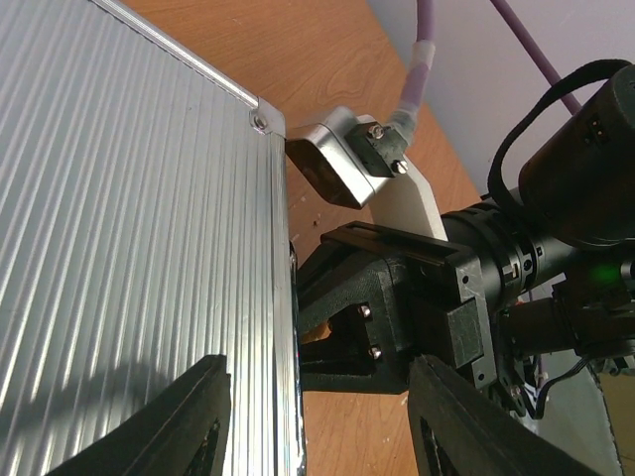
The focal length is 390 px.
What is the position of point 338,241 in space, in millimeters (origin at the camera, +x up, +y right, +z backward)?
(-1, 12, -197)

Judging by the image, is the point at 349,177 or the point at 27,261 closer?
the point at 27,261

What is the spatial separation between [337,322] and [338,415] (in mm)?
82

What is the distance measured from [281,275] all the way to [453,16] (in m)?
0.616

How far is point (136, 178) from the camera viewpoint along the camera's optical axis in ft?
0.368

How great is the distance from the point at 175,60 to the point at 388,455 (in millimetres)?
246

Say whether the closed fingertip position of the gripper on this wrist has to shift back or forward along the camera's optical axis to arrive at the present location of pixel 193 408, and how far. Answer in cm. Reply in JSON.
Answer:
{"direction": "back", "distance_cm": 2.5}

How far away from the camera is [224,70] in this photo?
258 mm

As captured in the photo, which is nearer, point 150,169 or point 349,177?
point 150,169

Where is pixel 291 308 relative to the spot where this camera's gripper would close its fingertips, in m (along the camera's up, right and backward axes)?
(0.011, -0.009, -0.039)

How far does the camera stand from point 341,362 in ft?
0.543

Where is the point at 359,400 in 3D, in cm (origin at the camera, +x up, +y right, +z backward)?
(-10.0, 2.8, -24.1)

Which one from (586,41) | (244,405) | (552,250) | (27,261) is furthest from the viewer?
(586,41)

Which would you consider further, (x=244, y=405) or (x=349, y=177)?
(x=349, y=177)

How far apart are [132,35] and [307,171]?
88 millimetres

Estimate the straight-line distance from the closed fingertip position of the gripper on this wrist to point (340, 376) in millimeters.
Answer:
67

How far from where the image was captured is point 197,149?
0.430 feet

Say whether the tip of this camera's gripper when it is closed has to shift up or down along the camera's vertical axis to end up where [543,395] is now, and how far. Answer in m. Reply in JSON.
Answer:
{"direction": "down", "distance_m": 0.150}

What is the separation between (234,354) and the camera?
112 mm

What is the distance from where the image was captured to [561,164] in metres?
0.163

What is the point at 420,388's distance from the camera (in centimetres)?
8.6

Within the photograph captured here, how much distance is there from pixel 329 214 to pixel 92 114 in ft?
0.643

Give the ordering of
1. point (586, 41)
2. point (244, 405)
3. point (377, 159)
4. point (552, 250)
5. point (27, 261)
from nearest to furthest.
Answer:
point (27, 261), point (244, 405), point (377, 159), point (552, 250), point (586, 41)

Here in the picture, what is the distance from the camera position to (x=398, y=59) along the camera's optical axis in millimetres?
584

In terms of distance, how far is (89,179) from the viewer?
10.2cm

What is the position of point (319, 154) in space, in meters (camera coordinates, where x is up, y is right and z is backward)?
(0.035, 0.002, -0.161)

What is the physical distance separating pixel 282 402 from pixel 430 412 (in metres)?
0.052
